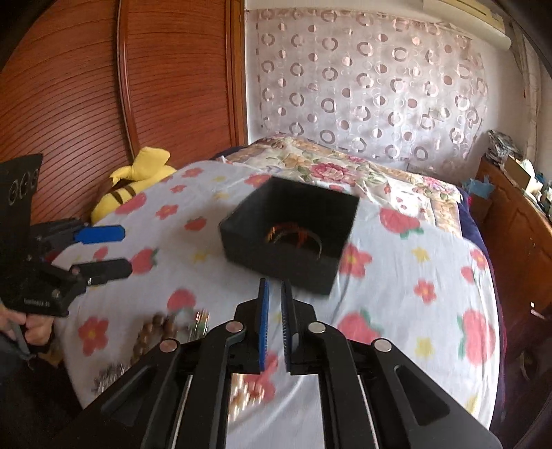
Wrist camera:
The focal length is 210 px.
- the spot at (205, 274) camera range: 9.2 in
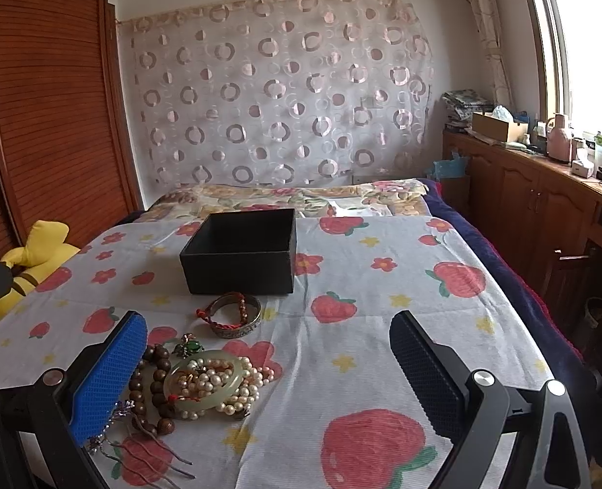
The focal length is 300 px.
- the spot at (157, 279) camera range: 14.8 in
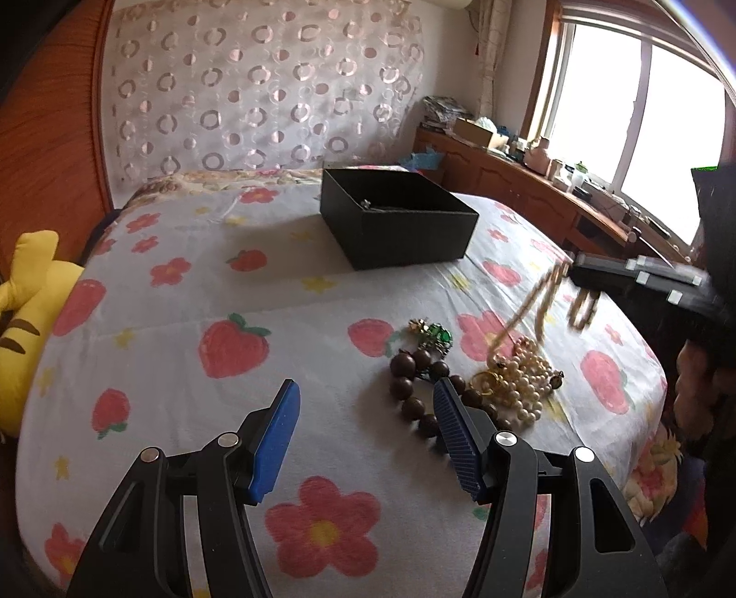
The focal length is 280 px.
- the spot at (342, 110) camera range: 65.1 in
